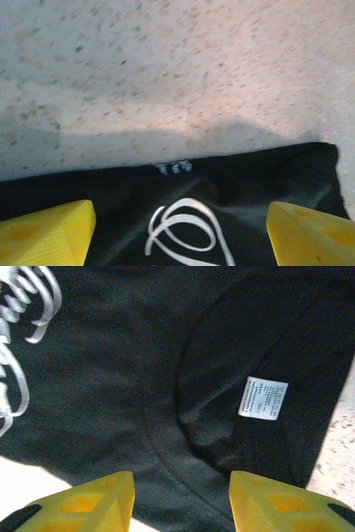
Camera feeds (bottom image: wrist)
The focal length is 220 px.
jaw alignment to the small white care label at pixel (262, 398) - 6 cm right / 1 cm up
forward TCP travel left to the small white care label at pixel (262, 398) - 7 cm
